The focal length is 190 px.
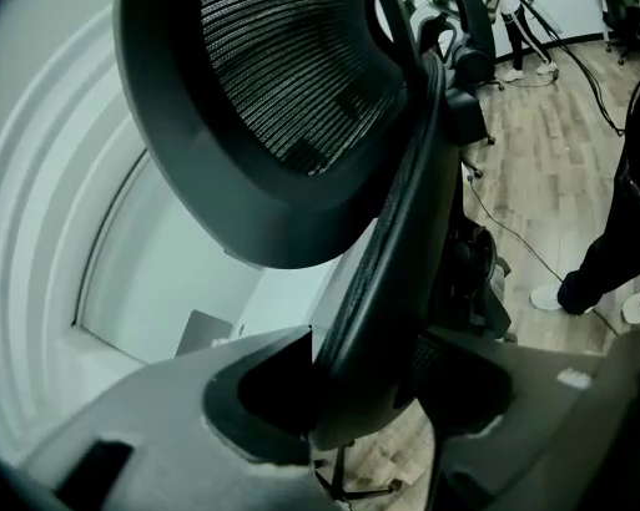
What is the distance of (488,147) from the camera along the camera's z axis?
0.97 m

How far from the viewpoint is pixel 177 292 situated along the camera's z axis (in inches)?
43.04

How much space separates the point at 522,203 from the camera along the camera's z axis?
68.1 cm

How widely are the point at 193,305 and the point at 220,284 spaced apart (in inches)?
8.98

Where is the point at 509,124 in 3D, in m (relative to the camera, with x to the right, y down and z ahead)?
(1.509, -1.062, 0.840)

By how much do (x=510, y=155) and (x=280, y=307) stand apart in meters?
1.71

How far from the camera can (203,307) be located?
1.17 meters

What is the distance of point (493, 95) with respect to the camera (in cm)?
102.8

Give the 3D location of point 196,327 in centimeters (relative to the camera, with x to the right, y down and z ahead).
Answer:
(-65.4, 38.1, 91.0)

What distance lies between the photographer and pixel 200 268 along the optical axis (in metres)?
1.14

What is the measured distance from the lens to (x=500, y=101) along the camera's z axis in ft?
3.09

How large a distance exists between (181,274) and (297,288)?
0.90 meters

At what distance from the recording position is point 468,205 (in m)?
0.98

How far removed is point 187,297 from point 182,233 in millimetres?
401

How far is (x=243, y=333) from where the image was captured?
883 millimetres

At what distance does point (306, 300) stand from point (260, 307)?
0.39 m

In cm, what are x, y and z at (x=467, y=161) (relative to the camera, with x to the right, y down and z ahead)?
(101.9, -65.7, 97.6)
